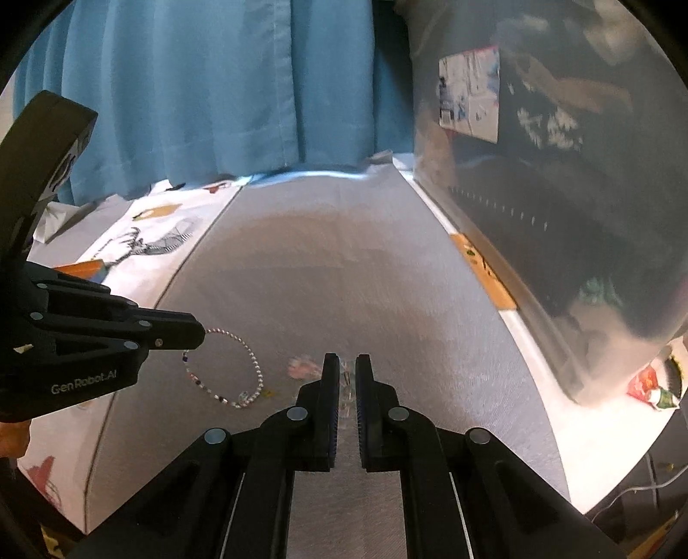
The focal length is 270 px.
estimated depth of the point at <550, 422>	12.8 cm.
farther item, the point at <194, 304> vs the point at <191, 171>	The point at <191, 171>.
farther from camera (the point at <554, 399> vs the point at <164, 195>)	The point at <164, 195>.
the point at <411, 489>/the point at <468, 188> closer to camera	The point at <411, 489>.
